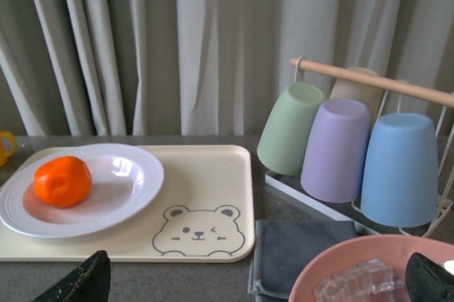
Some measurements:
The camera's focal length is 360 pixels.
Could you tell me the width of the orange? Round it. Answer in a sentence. The real-world width of the orange is close to 0.07 metres.
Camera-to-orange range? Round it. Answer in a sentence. The range from the camera to the orange is 0.47 metres.
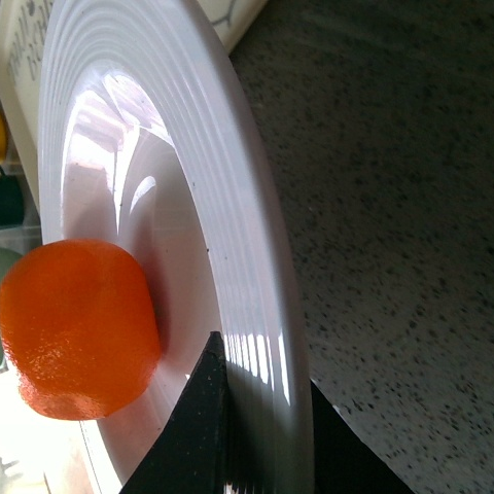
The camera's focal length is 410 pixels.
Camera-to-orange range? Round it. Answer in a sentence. The range from the camera to the orange is 0.14 metres.
